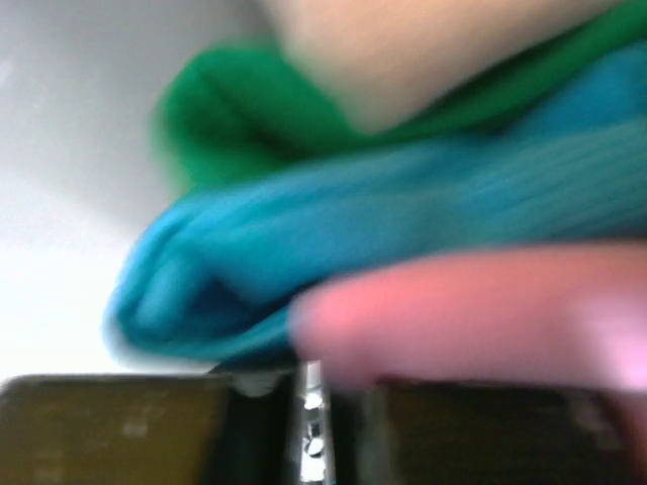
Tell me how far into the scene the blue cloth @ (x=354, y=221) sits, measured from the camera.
0.072 m

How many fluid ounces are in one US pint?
16 fluid ounces

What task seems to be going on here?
Cloth or clothing seems to be being handled close to the gripper.

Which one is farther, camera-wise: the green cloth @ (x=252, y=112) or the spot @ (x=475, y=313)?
The green cloth

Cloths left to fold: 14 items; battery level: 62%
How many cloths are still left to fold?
There are 14 items left to fold.

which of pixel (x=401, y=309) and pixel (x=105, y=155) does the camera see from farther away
Pixel (x=105, y=155)

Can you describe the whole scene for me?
This is a blurry close-up of a green cloth and a blue cloth, with a pink fingertip-like shape in front of the blue one. A pale grey and white surface is behind them on the left. Dark gripper parts with a shiny metal strip between them run along the bottom.

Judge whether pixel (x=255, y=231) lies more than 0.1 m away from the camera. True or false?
False

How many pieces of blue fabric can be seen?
Just one

